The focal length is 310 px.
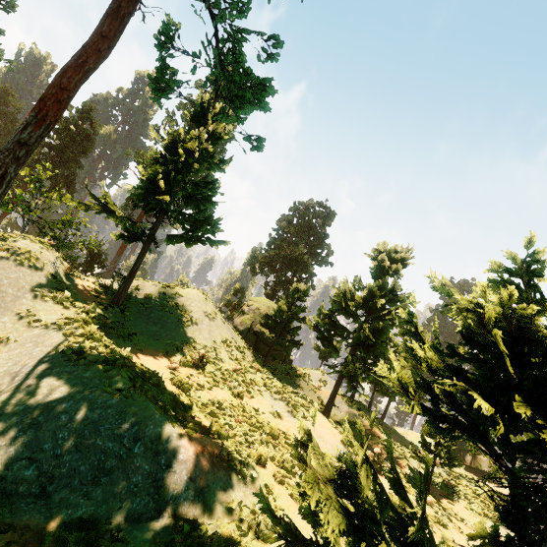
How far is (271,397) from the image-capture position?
49.2ft

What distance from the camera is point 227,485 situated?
7565mm

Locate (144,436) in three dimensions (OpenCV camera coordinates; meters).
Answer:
(-3.03, 3.77, 7.38)

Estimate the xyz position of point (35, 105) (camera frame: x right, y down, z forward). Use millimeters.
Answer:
(-6142, -4332, 7615)

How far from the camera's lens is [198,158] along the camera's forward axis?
1418 cm

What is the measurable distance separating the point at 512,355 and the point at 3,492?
29.1 ft

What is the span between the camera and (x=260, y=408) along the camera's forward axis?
1391 centimetres

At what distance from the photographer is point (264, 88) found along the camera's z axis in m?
9.18

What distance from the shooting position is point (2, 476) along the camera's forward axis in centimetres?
633

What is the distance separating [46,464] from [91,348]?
129 inches

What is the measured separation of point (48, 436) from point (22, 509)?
1.30 m

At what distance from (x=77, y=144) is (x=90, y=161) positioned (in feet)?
125

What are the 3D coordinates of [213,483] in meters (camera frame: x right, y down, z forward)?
(-1.37, 4.73, 7.31)

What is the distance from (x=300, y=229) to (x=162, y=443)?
37688 mm

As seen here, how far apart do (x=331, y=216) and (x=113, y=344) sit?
38039 mm

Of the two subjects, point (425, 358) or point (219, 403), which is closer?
point (425, 358)

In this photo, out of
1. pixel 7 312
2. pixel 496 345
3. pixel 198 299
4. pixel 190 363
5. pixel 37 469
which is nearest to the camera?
pixel 496 345

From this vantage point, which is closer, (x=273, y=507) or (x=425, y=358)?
(x=425, y=358)

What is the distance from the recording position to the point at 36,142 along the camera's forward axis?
7.82 m

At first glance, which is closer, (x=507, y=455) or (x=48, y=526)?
(x=507, y=455)

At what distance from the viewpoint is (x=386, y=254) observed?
18654 millimetres

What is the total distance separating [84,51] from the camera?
305 inches

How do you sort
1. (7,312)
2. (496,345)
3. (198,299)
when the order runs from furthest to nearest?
(198,299) → (7,312) → (496,345)
